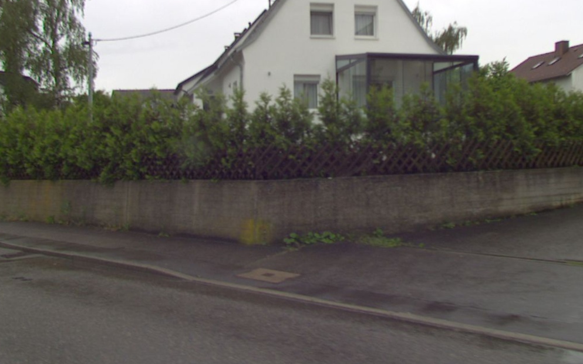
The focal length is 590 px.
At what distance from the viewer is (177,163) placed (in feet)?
36.7

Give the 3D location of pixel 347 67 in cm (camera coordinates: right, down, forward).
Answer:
(196, -391, 2044)

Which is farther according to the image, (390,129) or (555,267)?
(390,129)

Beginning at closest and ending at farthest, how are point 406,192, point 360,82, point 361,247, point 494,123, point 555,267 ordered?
1. point 555,267
2. point 361,247
3. point 406,192
4. point 494,123
5. point 360,82

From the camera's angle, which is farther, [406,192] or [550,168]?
[550,168]

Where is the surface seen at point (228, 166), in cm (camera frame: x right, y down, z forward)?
(-110, -26, 1016)

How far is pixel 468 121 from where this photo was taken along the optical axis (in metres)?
10.9

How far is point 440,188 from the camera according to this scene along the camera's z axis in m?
10.5

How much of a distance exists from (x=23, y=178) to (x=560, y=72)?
143ft

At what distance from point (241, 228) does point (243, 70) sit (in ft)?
40.0

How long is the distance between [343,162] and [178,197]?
10.4ft

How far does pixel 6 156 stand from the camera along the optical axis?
51.2 ft

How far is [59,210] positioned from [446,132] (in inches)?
352

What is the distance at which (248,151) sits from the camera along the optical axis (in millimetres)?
10101

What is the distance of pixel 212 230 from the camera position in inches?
403

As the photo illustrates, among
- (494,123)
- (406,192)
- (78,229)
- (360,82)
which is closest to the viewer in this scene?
(406,192)

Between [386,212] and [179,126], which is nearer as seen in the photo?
[386,212]

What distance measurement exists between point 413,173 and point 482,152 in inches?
59.1

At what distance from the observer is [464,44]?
47085 millimetres

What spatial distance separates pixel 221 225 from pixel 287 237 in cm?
124

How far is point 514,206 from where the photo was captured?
1125 centimetres

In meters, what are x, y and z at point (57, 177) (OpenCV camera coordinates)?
(-5.63, -0.12, 14.04)

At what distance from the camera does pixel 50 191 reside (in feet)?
46.2
